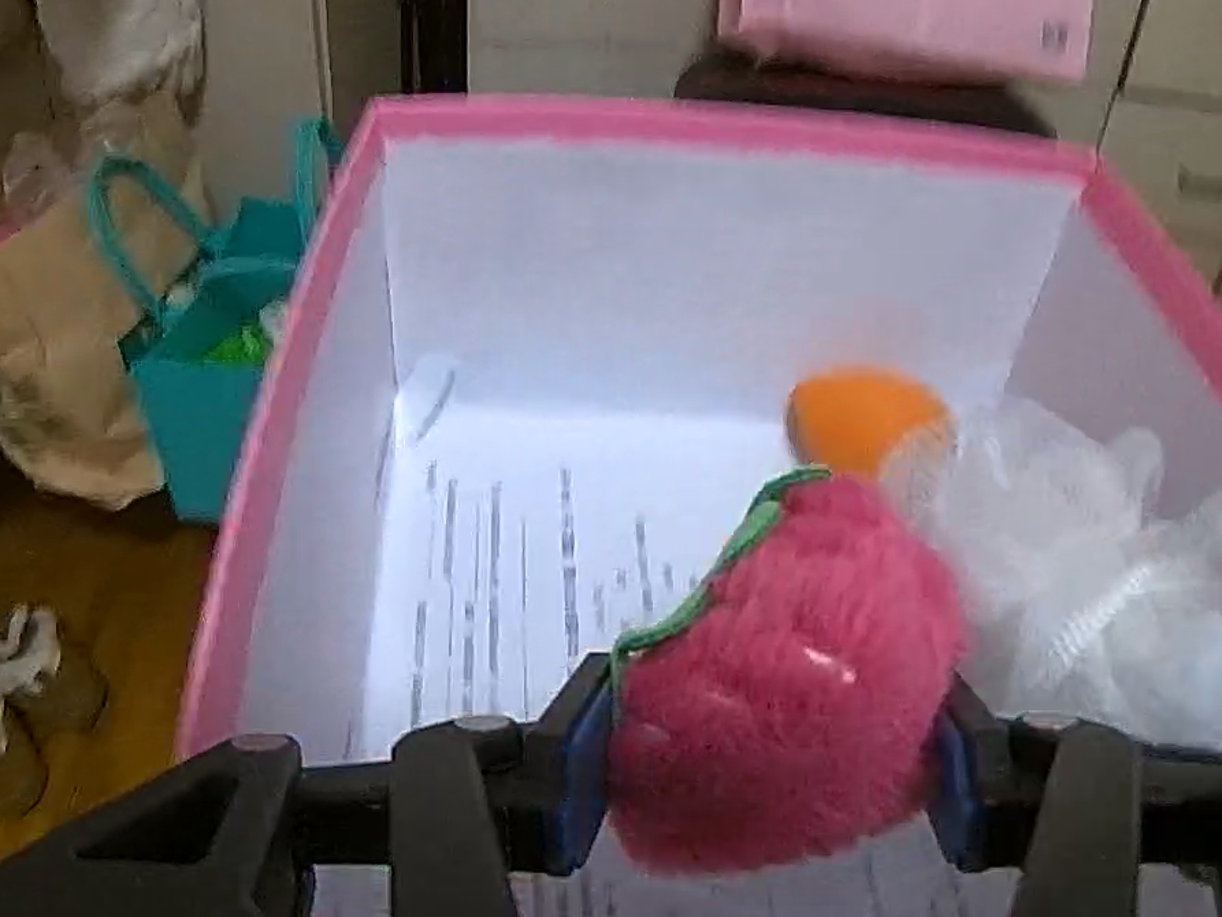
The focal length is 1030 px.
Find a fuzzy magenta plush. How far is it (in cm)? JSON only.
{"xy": [771, 732], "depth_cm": 12.0}
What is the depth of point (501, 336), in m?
0.30
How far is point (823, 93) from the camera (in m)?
0.85
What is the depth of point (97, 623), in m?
0.95
